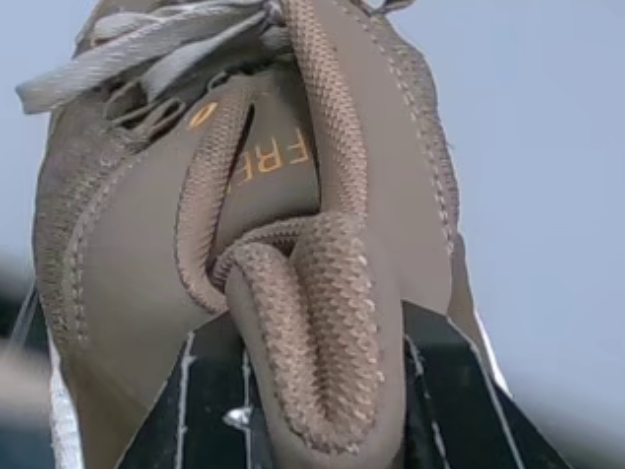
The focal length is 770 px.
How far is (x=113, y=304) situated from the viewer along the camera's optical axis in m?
0.104

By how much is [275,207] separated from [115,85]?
0.156 ft

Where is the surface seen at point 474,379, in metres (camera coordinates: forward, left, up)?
(0.072, -0.015, -0.013)

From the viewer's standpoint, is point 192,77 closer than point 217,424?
No

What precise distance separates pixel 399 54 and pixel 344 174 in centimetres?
3.4

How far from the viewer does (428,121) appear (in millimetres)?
119

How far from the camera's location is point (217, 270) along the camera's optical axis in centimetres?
9.5

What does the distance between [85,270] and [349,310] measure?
51mm

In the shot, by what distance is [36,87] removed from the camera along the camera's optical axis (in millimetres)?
139

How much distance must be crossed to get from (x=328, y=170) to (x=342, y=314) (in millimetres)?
32

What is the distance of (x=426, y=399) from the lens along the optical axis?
0.070m

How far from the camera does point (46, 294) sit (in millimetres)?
116

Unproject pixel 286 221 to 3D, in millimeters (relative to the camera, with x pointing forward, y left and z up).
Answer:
(99, 4, 2)

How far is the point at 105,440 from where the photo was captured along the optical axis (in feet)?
0.357

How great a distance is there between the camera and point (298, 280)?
0.080 m

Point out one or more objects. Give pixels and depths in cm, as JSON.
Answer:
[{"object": "large tan shoe", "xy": [261, 247], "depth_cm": 8.6}]

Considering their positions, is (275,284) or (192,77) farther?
(192,77)
